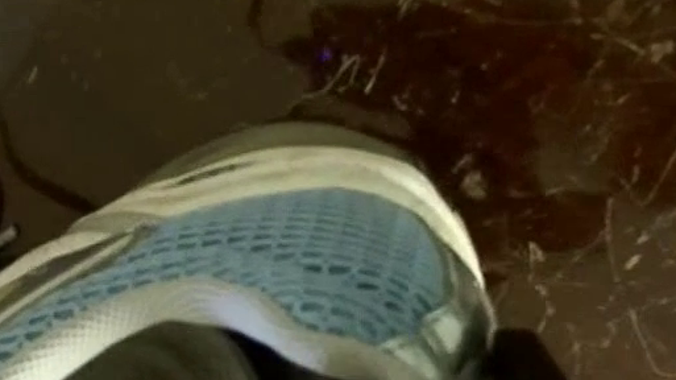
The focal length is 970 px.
> Camera-to-spot at pixel <77, 169> range? Give it in mm. No need to be exact. Number only.
245
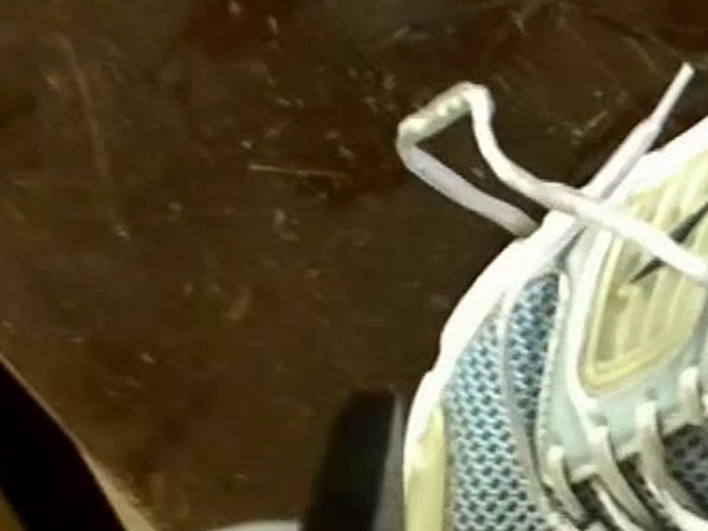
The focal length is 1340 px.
> Camera-to-spot at pixel <20, 108> range? Give it in mm. No need to be exact. Number only.
393
